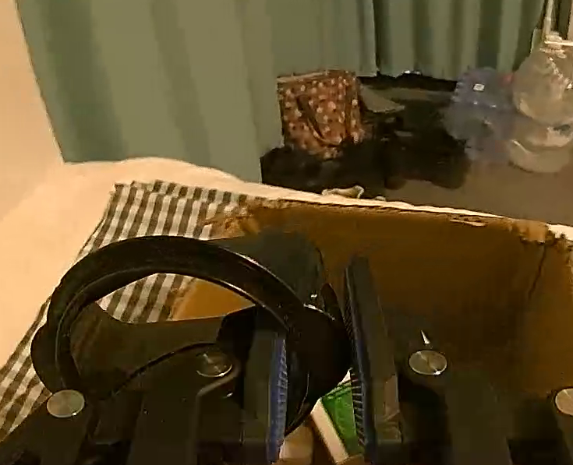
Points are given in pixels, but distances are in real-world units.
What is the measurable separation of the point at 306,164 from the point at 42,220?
3.471ft

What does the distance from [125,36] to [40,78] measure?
6.64 inches

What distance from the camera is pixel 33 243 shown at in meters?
0.517

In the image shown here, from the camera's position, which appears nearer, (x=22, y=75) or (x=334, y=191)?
(x=22, y=75)

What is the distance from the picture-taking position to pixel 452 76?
6.424ft

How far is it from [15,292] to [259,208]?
32.5 cm

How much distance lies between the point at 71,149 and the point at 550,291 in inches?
31.08

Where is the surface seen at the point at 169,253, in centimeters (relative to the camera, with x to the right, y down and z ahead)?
(-2.4, 0.5, 9.6)

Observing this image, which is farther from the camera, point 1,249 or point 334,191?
point 334,191

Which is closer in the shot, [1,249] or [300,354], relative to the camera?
[300,354]

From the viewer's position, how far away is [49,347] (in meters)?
0.107

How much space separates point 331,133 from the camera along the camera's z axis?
1562 millimetres

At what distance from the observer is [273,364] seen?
0.283ft

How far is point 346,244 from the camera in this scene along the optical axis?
329mm

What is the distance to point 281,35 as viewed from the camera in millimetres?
1407

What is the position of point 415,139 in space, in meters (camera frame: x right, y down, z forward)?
(0.437, -0.309, 1.567)

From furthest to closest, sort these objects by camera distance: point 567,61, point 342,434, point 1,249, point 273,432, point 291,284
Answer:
1. point 567,61
2. point 1,249
3. point 342,434
4. point 291,284
5. point 273,432

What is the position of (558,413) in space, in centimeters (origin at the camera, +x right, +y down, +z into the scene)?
(4.2, 3.1, 6.4)

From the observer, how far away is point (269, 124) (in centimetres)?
143.1

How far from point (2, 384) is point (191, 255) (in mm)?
409

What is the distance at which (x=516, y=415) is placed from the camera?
2.78 inches

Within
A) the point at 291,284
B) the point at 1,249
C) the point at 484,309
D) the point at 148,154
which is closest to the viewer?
the point at 291,284

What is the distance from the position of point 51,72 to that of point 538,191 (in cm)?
140.5
